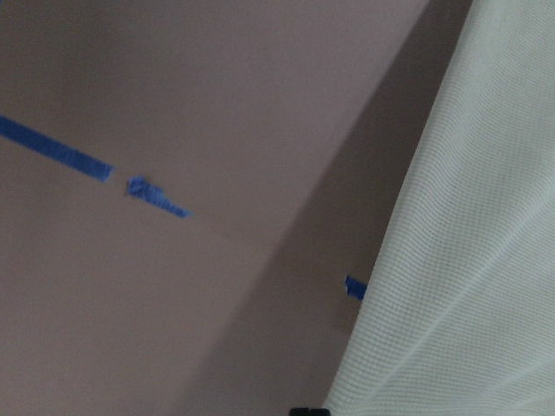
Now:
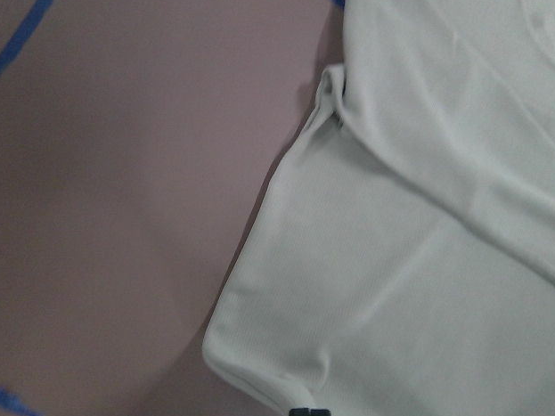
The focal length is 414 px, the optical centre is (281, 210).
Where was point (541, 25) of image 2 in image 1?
out of view
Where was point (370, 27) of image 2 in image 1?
out of view
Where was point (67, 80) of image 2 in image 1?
out of view
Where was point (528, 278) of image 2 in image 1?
out of view
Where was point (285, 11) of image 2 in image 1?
out of view
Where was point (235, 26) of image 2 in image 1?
out of view
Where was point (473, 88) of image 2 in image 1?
out of view
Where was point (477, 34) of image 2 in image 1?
out of view
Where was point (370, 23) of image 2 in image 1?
out of view
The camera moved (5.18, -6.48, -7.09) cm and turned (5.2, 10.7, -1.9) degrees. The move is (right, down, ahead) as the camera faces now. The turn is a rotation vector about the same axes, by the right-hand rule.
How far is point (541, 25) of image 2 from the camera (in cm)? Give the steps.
In image 1: out of view, so can't triangulate
Depth ~ 41.7 cm
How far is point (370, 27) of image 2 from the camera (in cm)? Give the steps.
In image 1: out of view, so can't triangulate
Depth ~ 35.8 cm
